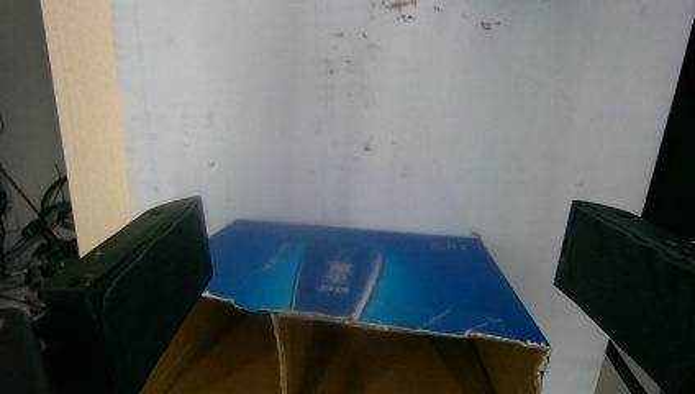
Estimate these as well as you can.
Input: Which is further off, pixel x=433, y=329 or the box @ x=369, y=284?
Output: Looks like the box @ x=369, y=284.
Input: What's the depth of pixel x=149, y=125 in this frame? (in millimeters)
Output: About 351mm.
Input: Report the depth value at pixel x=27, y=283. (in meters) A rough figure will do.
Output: Looks like 1.24m.
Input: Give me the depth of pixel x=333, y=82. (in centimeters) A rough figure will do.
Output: About 32cm.
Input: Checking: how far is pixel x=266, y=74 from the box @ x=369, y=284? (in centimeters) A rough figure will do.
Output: Best guess: 21cm.
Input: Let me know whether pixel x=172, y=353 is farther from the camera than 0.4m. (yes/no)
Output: No.
